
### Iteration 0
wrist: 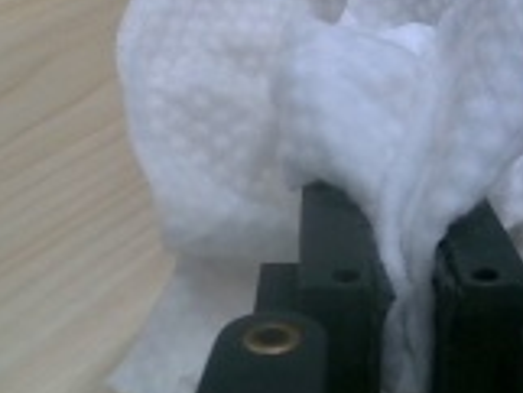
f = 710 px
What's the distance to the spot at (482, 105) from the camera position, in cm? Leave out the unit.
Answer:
9.0
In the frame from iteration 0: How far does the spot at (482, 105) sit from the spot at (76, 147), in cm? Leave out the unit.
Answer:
17.7
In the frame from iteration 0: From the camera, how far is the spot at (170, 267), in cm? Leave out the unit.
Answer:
22.4

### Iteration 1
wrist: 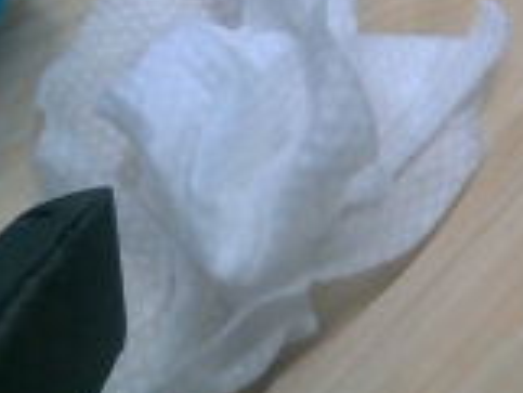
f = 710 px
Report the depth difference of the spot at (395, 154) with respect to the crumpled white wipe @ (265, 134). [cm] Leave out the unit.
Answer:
3.1
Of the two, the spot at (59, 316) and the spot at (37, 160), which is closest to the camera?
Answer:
spot at (59, 316)
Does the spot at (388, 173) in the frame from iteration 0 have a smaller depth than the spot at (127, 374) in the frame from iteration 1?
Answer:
yes
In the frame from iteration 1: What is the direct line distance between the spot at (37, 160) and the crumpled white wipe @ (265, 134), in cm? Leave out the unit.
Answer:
5.6
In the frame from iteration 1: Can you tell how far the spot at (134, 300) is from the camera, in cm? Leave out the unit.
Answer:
14.5
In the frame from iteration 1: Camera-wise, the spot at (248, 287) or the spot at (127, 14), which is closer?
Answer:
spot at (248, 287)
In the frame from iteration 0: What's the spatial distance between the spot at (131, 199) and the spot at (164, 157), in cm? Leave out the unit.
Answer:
11.4
